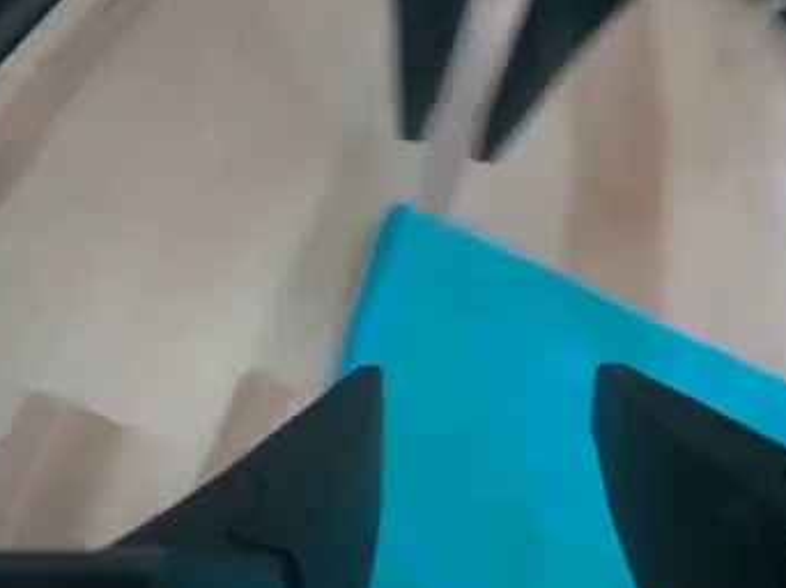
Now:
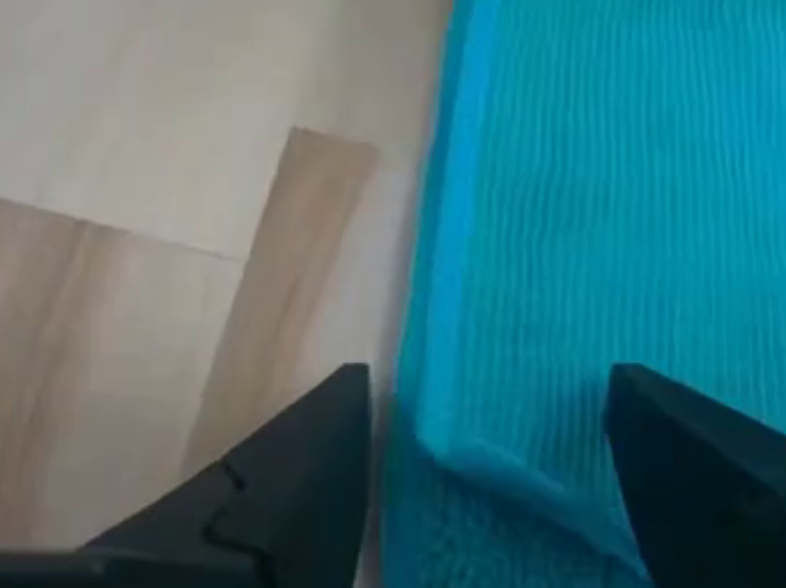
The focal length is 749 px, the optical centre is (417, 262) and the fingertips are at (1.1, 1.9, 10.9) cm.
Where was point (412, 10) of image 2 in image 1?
[325, 303]
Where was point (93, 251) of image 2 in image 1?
[108, 438]
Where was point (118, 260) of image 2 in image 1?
[124, 446]
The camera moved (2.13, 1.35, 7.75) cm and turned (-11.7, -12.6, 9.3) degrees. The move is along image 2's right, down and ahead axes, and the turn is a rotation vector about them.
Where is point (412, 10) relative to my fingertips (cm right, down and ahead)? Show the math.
In image 1: (325, 303)
Lens distortion: small
With the camera's turn undone = (325, 303) rotated by (11.7, 12.6, -9.3) degrees = (486, 150)
Shift in y = 150 - 10 = 140 px
Pixels from centre = 150 - 262 = -112 px
Depth = (focal length * move down - pixels from centre * move ahead) / shift = (749 * 1.35 - (-112) * 7.75) / 140 = (1011.15 - (-868)) / 140 = 1879.15 / 140 = 13.4 cm
Right of the camera = (x - centre x) * depth / focal length = (412 - 417) * 13.4 / 749 = -0.1 cm
Down from the camera = (y - centre y) * depth / focal length = (10 - 262) * 13.4 / 749 = -4.5 cm
From the fingertips = (right, down, depth) - fingertips = (-0.1, -4.5, 13.4) - (1.1, 1.9, 10.9) = (-1.2, -6.4, 2.5) cm
Would the fingertips close on that exact spot? no
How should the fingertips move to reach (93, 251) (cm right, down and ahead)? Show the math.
In image 1: (108, 438)
Lens distortion: small
With the camera's turn undone = (108, 438) rotated by (11.7, 12.6, -9.3) degrees = (311, 307)
Shift in x = 311 - 93 = 218 px
Pixels from centre = 311 - 417 = -106 px
Depth = (focal length * move right - pixels from centre * move ahead) / shift = (749 * 2.13 - (-106) * 7.75) / 218 = (1595.37 - (-821.5)) / 218 = 2416.87 / 218 = 11.1 cm
Right of the camera = (x - centre x) * depth / focal length = (93 - 417) * 11.1 / 749 = -4.8 cm
Down from the camera = (y - centre y) * depth / focal length = (251 - 262) * 11.1 / 749 = -0.2 cm
From the fingertips = (right, down, depth) - fingertips = (-4.8, -0.2, 11.1) - (1.1, 1.9, 10.9) = (-5.9, -2.1, 0.2) cm
Would the fingertips close on that exact spot? no
